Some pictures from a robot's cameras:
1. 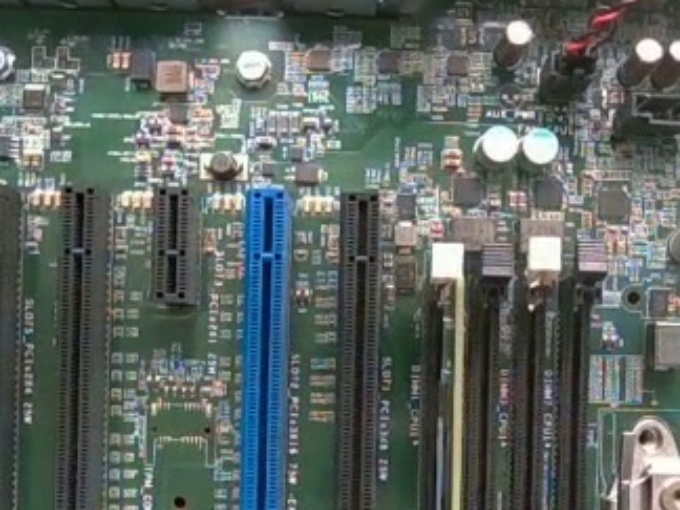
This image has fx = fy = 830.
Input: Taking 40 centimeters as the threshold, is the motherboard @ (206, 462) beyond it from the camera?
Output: no
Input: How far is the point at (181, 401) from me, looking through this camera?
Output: 18.9 centimeters
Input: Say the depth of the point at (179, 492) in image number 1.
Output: 18.6 centimeters
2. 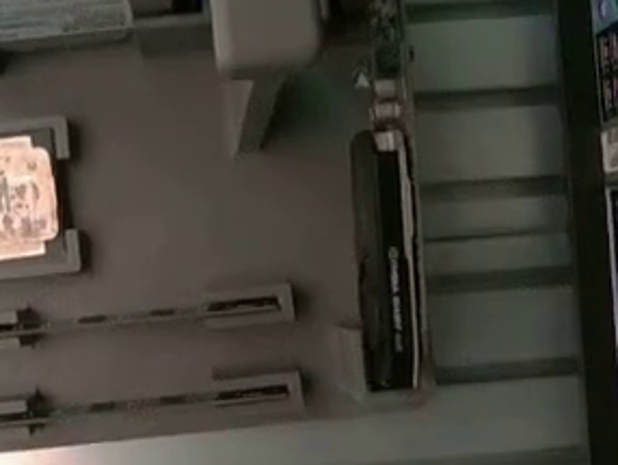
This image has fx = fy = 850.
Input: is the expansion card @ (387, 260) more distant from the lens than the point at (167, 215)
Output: no
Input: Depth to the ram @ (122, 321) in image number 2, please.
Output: 34.7 centimeters
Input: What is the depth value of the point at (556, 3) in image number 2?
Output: 37.5 centimeters
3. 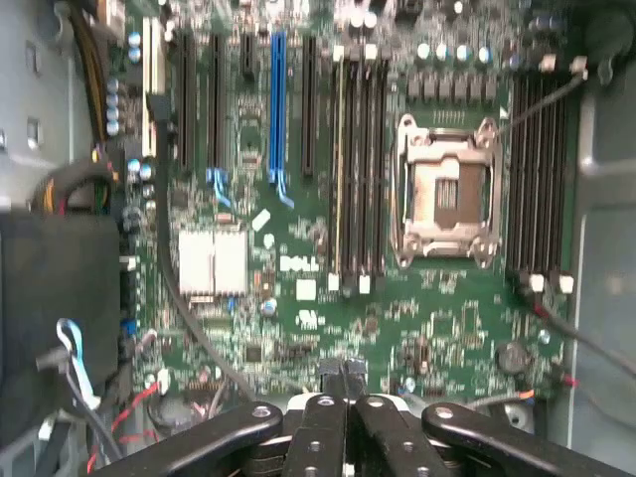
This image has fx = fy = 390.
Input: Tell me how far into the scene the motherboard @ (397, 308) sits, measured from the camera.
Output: 27.5 centimeters
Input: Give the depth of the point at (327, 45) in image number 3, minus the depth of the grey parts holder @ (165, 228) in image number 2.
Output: -9.3 centimeters
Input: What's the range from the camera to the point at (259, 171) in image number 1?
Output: 19.6 centimeters
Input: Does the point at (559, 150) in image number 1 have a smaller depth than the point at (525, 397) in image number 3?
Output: yes
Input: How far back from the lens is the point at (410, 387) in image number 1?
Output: 18.7 centimeters
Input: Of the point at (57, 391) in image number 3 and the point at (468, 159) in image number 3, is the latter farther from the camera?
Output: yes
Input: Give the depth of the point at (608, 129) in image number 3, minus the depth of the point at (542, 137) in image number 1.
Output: 6.6 centimeters
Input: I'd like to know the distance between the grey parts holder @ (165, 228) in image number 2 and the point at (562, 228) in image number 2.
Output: 17.4 centimeters
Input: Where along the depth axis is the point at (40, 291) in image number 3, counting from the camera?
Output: 17.4 centimeters
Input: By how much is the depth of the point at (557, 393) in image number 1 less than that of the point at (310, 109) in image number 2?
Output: 18.4 centimeters
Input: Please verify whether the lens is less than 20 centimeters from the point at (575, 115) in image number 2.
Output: no
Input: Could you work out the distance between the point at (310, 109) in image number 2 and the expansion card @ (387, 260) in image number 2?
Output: 9.9 centimeters
